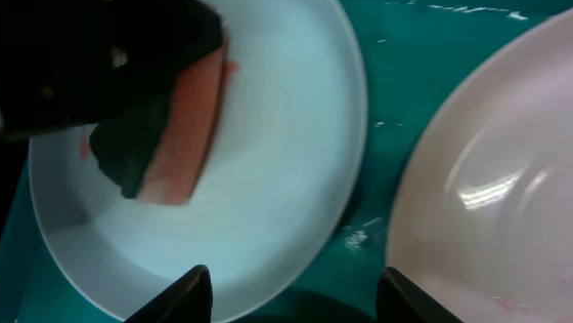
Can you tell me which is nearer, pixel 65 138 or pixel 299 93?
pixel 299 93

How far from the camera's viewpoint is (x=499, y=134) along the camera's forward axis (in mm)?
119

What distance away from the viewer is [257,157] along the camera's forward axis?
0.159m

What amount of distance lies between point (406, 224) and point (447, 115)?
4.1cm

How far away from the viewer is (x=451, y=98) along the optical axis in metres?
0.114

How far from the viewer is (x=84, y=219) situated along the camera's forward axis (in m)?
0.188

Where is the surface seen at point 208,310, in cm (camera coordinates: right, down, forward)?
(-2.2, 4.2, 9.4)

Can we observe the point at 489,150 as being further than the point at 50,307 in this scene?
No

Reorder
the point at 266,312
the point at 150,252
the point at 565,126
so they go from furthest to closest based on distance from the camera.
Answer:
the point at 150,252 > the point at 266,312 > the point at 565,126

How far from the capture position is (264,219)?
0.501ft

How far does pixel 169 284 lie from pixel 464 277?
0.437 ft

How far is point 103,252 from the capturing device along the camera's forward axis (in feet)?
0.586

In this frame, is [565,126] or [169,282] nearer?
[565,126]

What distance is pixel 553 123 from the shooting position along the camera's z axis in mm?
115

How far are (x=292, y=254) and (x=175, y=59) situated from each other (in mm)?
94

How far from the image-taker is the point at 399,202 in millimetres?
117

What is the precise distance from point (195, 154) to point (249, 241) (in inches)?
1.93

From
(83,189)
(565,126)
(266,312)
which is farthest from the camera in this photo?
(83,189)

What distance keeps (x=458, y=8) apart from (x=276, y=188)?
110 mm

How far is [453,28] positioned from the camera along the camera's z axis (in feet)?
0.454

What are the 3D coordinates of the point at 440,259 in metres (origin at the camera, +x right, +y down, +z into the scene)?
(0.057, 0.036, 0.121)

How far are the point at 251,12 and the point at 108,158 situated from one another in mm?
98

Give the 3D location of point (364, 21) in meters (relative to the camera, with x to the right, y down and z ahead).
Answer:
(0.036, -0.065, 0.152)
